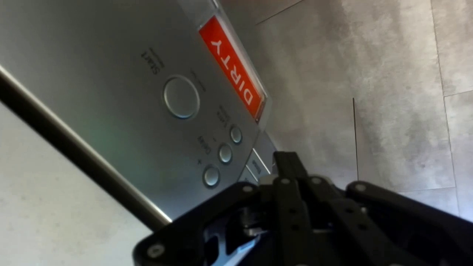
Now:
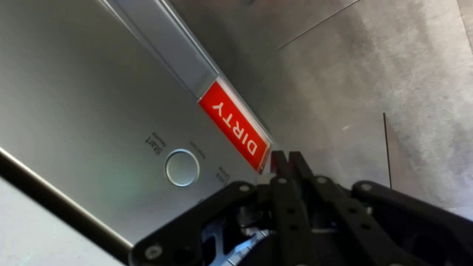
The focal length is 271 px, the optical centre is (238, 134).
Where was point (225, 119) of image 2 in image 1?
[223, 59]
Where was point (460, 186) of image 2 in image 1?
[410, 172]
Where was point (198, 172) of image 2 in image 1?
[198, 105]
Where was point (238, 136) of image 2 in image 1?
[236, 82]
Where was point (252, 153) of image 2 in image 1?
[248, 102]
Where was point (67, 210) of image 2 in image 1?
[43, 119]
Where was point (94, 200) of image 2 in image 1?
[78, 113]
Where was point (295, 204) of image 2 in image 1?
on the gripper
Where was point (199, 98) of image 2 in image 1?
[199, 26]
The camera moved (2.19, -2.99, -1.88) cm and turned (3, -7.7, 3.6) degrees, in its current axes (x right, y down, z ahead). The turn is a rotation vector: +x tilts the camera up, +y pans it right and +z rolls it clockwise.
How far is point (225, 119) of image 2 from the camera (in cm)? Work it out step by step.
Match in image 1: (223, 59)
Lens distortion: small
With the camera's turn undone = (223, 59) rotated by (-3, 7.7, -3.6) degrees = (255, 74)
Disparity in y = 74 − 119 = -45 px
Pixels from centre = 74 − 134 = -60 px
Depth = (focal length × move down − pixels from centre × move ahead) ÷ disparity = (271 × (-2.99) − (-60) × (-1.88)) ÷ (-45) = (-810.29 − 112.8) ÷ (-45) = -923.09 ÷ (-45) = 20.5 cm
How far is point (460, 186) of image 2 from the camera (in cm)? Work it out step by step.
Match in image 1: (410, 172)
Lens distortion: small
With the camera's turn undone = (410, 172) rotated by (-3, 7.7, -3.6) degrees = (471, 178)
Disparity in x = 471 − 460 = 11 px
Pixels from centre = 471 − 238 = 233 px
Depth = (focal length × move right − pixels from centre × move ahead) ÷ disparity = (271 × 2.19 − 233 × (-1.88)) ÷ 11 = (593.49 − (-438.04)) ÷ 11 = 1031.53 ÷ 11 = 93.8 cm
